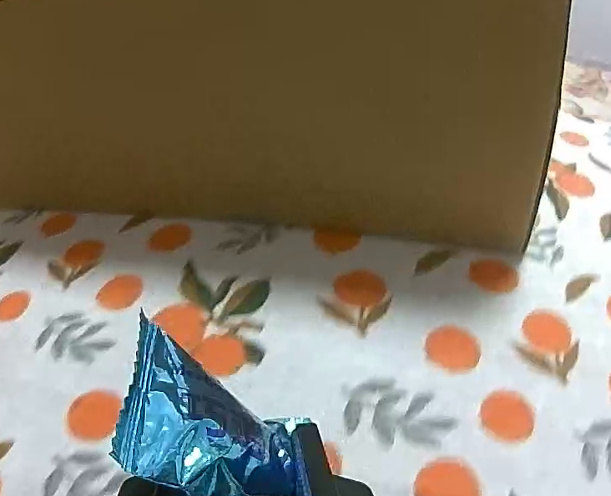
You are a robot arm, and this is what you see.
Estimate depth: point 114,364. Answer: 17.4 centimeters
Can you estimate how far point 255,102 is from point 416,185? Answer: 7.1 centimeters
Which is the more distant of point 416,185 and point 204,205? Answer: point 204,205
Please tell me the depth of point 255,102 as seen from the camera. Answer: 19.2 centimeters
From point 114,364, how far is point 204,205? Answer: 9.0 centimeters
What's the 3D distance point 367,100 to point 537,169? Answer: 7.0 centimeters
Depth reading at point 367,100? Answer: 18.2 centimeters
